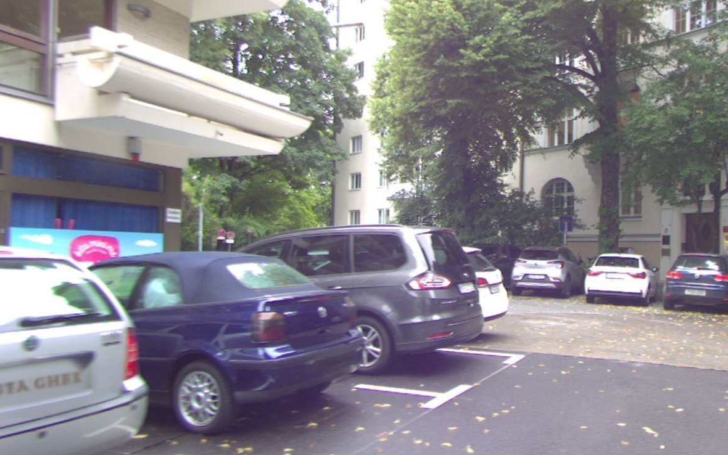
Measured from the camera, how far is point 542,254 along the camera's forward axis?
59.7 feet

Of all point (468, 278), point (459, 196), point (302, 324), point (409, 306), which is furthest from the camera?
point (459, 196)

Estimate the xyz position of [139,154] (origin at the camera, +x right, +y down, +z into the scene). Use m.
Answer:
(-3.83, -1.21, 11.06)

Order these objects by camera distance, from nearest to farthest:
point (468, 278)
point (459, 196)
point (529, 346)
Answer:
1. point (468, 278)
2. point (529, 346)
3. point (459, 196)

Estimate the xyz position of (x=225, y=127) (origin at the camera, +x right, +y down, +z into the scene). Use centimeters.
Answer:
(-233, -164, 1080)

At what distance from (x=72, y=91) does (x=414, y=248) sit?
5.74 m

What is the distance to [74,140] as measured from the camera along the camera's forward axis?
10039mm

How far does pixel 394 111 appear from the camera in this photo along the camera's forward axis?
21949 mm

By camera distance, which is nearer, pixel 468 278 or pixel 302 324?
pixel 302 324

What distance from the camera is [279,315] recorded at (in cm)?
503

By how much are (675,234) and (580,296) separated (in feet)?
36.1

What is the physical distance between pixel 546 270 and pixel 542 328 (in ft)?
26.7

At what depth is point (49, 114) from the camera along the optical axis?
965cm

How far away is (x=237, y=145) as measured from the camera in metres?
11.7

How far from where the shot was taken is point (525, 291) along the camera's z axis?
61.0 ft

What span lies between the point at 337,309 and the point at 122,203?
6821mm

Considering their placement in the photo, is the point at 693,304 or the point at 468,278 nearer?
the point at 468,278

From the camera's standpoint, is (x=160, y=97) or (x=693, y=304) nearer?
(x=160, y=97)

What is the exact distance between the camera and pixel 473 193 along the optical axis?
98.4ft

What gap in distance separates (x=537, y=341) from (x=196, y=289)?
218 inches

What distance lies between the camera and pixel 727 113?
575 inches

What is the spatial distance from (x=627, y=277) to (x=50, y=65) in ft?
44.8

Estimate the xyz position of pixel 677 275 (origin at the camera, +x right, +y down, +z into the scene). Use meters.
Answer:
(7.81, 1.14, 14.31)
